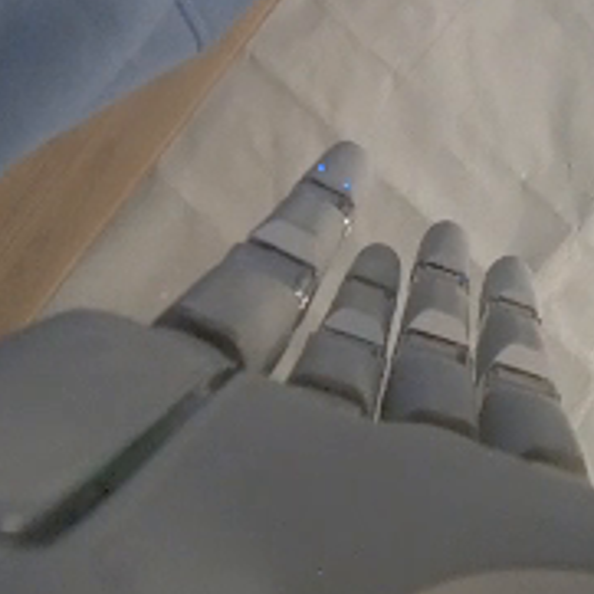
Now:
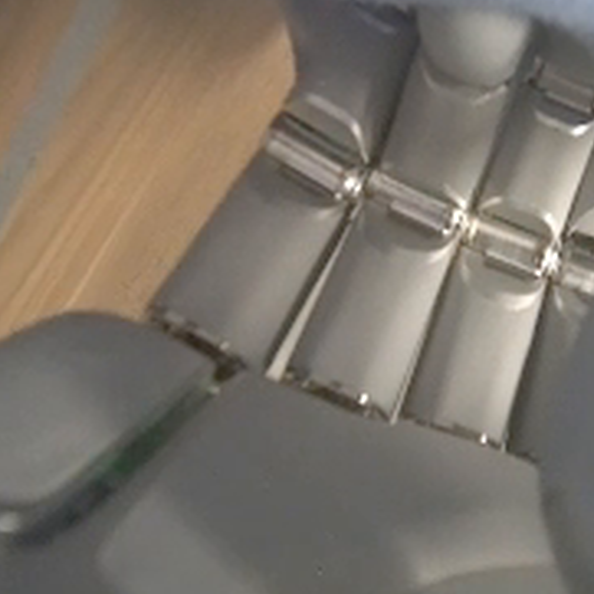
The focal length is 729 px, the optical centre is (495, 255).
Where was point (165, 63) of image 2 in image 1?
hidden
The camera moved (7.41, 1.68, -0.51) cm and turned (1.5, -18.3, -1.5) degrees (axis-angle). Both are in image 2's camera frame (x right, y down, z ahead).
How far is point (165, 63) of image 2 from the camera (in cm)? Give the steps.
In image 1: hidden, so can't triangulate
Estimated depth ≈ 34.5 cm
